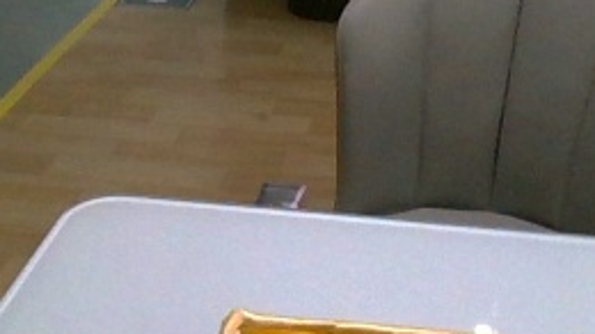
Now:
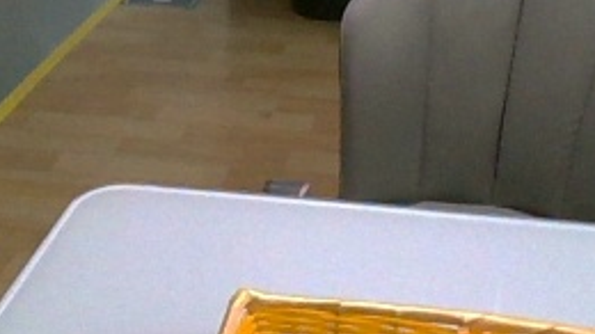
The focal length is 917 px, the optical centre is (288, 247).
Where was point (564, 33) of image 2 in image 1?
[563, 39]
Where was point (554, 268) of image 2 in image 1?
[555, 283]
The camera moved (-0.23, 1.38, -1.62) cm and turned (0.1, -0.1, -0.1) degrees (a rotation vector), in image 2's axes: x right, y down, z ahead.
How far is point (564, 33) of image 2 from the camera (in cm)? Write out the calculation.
In image 1: (563, 39)
Lens distortion: small
Corrected for the turn = (563, 39) rotated by (-0.1, 0.1, 0.1) degrees = (565, 41)
Parallax in y = 41 - 33 = 8 px, too small to triangulate
Depth by eye ≈ 101.2 cm
